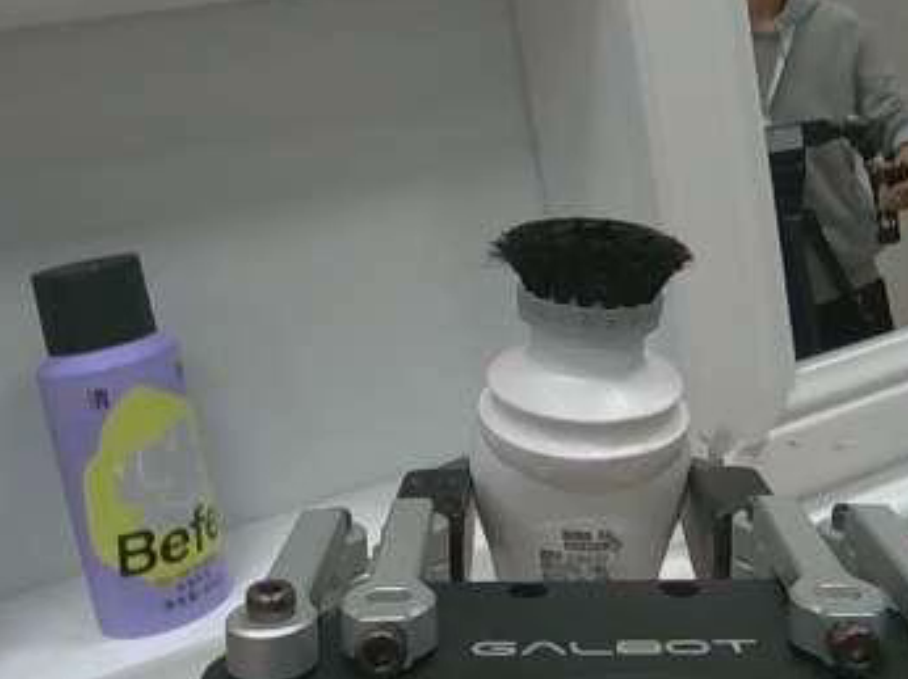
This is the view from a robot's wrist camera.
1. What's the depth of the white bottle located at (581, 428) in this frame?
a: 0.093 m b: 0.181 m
b
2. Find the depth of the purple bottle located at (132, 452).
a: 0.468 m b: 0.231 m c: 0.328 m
c
